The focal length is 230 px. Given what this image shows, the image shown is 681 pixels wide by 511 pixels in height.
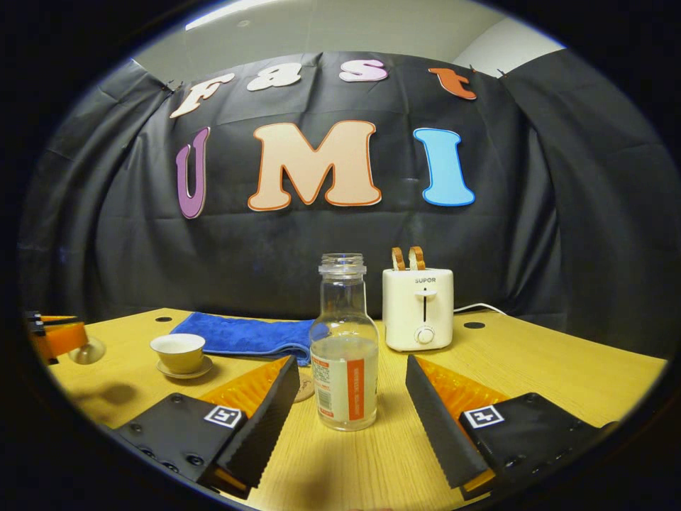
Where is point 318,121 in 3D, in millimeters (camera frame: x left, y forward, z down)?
(85, 638, -515)

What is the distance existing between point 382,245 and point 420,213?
156 mm

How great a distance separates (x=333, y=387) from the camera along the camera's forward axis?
0.176 meters

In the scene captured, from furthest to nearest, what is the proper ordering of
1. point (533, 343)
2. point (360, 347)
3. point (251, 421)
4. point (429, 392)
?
point (533, 343), point (360, 347), point (429, 392), point (251, 421)

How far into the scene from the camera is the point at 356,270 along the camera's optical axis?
19.8cm

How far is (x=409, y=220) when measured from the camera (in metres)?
0.628

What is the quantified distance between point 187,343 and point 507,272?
0.861 m

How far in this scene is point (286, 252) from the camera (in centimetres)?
66.4

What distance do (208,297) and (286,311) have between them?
0.292 metres

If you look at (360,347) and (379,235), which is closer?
(360,347)

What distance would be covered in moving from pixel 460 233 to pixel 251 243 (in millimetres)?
640

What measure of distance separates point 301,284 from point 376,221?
30.8 cm

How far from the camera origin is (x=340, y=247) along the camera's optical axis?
650mm

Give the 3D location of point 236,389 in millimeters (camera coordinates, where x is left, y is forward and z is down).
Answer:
(59, 93, 82)

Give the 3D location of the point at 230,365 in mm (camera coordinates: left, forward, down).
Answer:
(210, 340, 229)

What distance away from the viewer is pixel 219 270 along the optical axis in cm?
67.3

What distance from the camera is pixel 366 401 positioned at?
18.0cm

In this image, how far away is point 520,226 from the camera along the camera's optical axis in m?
0.573

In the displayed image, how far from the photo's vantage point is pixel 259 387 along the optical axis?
0.099 meters

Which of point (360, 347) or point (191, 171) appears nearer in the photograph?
point (360, 347)

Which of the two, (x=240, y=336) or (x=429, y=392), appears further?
(x=240, y=336)

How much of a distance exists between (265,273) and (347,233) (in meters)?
0.288

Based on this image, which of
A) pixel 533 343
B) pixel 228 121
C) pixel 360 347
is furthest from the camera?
pixel 228 121
